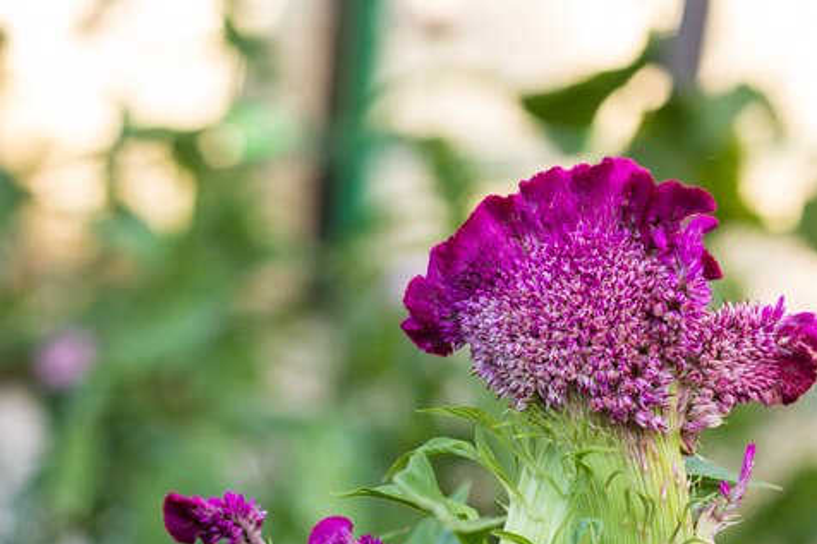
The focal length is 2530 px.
The green leaf at (428, 498) has a depth from the camera of 58.5 cm.
The small purple bud at (218, 525) has a depth from the camera of 62.1 cm.
The celosia cristata flower at (608, 306) has a depth from the camera of 61.4 cm.
Point (186, 527) has a depth from the camera of 62.1 cm.
Point (735, 326) has a depth from the camera of 62.6 cm.
Point (560, 318) has a depth from the camera of 61.4 cm.
